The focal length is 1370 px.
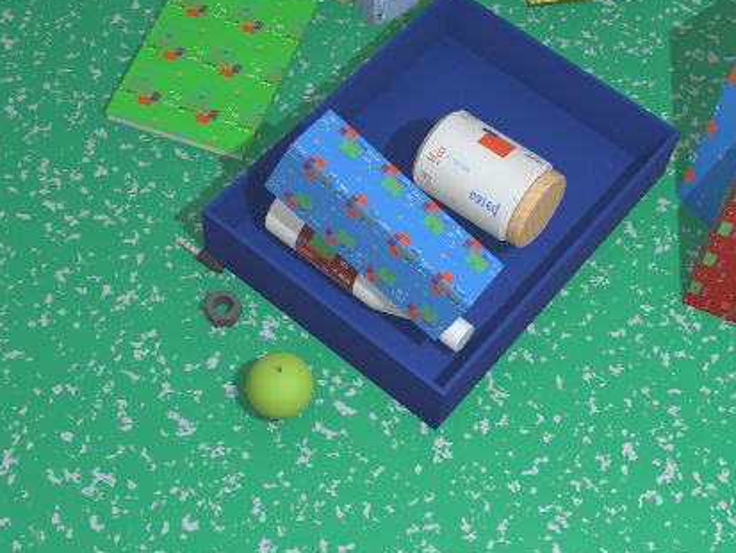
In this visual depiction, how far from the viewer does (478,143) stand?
1.315m

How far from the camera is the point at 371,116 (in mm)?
1490

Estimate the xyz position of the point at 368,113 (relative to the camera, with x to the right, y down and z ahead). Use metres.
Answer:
(0.000, -0.178, 1.492)

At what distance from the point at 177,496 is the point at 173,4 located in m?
0.586

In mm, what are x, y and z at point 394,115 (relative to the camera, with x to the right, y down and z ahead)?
(29, -177, 1493)

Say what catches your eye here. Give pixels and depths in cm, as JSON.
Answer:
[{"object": "jar", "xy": [489, 179], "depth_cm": 130.1}, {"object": "nut", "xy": [223, 300], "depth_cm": 135.6}]

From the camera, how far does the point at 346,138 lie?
1.276 metres

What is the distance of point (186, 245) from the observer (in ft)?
4.543

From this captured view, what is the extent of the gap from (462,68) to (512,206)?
0.291m

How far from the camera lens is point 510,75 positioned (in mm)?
1529

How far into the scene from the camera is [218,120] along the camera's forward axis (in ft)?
4.797

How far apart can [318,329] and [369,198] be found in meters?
0.153

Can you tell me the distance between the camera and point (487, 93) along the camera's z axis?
1.516 m

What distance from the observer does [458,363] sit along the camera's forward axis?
52.83 inches
